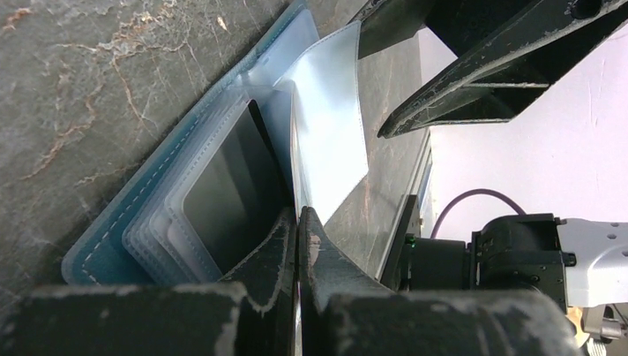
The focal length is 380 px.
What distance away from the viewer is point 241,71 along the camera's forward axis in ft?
0.469

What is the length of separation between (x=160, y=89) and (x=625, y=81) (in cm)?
62.6

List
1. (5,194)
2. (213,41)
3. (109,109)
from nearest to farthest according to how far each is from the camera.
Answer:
(5,194) → (109,109) → (213,41)

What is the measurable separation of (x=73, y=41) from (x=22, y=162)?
3.0cm

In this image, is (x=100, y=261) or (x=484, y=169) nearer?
(x=100, y=261)

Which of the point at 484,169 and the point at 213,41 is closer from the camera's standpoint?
the point at 213,41

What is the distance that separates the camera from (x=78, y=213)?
3.45 inches

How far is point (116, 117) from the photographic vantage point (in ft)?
0.316

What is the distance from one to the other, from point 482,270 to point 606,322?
27.85 inches

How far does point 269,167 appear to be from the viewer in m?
0.141

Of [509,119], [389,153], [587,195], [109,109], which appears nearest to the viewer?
[109,109]

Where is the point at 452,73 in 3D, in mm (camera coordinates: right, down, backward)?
(53, -40, -148)

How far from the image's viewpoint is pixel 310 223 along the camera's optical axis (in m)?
0.123

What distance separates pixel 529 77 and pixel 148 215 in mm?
168

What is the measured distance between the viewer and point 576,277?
1.030 feet

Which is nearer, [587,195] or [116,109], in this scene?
[116,109]

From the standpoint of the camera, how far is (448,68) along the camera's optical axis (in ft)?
0.491

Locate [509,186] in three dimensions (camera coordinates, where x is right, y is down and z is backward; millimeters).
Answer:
(328, 15, -649)

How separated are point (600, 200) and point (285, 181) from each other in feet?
2.097

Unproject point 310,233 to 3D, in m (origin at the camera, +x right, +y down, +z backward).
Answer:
(-0.001, 0.016, -0.112)

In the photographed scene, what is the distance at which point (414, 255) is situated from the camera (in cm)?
39.0

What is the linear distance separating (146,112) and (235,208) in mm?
39

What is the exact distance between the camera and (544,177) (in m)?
0.618
